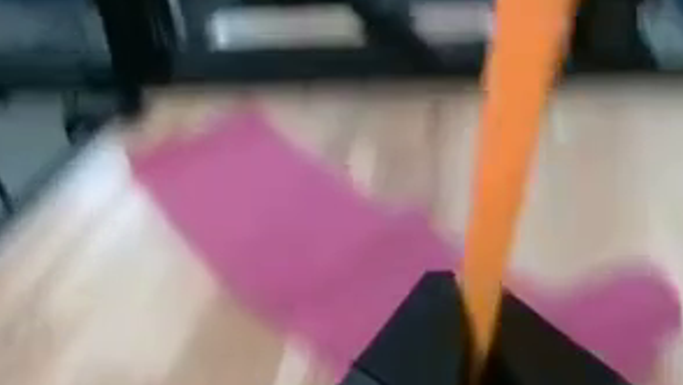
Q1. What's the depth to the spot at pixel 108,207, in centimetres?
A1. 45.0

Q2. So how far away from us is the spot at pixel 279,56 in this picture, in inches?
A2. 23.5

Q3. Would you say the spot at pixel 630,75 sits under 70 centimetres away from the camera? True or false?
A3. true

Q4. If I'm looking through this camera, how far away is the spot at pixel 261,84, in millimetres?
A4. 581

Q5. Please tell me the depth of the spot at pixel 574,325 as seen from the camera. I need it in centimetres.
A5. 27.5

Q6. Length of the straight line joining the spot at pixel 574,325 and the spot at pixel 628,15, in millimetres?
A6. 320

